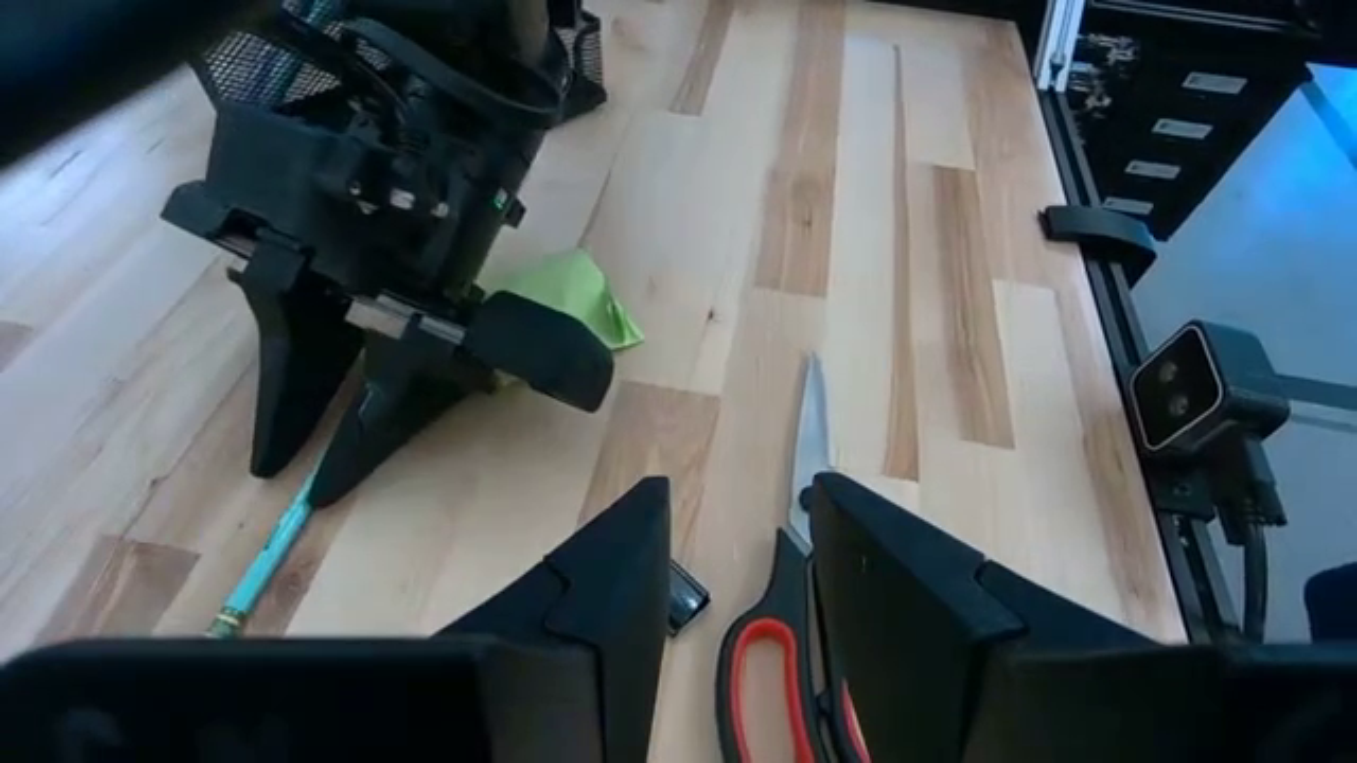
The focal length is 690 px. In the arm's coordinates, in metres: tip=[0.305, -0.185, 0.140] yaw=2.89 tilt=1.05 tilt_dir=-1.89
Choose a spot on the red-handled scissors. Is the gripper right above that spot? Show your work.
Red-handled scissors: at (774, 622)
Where the gripper would land: (664, 740)
Error right in the picture ≈ 0.038 m
Error up in the picture ≈ 0.037 m
Picture right, in the arm's axes = (cos(yaw), sin(yaw)) = (cos(2.89), sin(2.89)) = (-0.969, 0.249)
Picture up, in the arm's axes = (-sin(yaw), cos(yaw)) = (-0.249, -0.969)
Move = error right × picture right + error up × picture up = 0.038 × (-0.969, 0.249) + 0.037 × (-0.249, -0.969) = (-0.046, -0.026) m
New position = tip + move = (0.305, -0.185) + (-0.046, -0.026) = (0.259, -0.211) m
Length of the move = √((-0.046)² + (-0.026)²) = 0.053 m
Lined up (within 0.02 m)? 0.053 ≥ 0.02, so no
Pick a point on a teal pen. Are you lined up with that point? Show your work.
Teal pen: at (261, 575)
Where the gripper would land: (664, 740)
Error right in the picture ≈ -0.146 m
Error up in the picture ≈ 0.051 m
Picture right, in the arm's axes = (cos(yaw), sin(yaw)) = (cos(2.89), sin(2.89)) = (-0.969, 0.249)
Picture up, in the arm's axes = (-sin(yaw), cos(yaw)) = (-0.249, -0.969)
Move = error right × picture right + error up × picture up = -0.146 × (-0.969, 0.249) + 0.051 × (-0.249, -0.969) = (0.129, -0.086) m
New position = tip + move = (0.305, -0.185) + (0.129, -0.086) = (0.434, -0.271) m
Length of the move = √(0.129² + (-0.086)²) = 0.155 m
Lined up (within 0.02 m)? 0.155 ≥ 0.02, so no
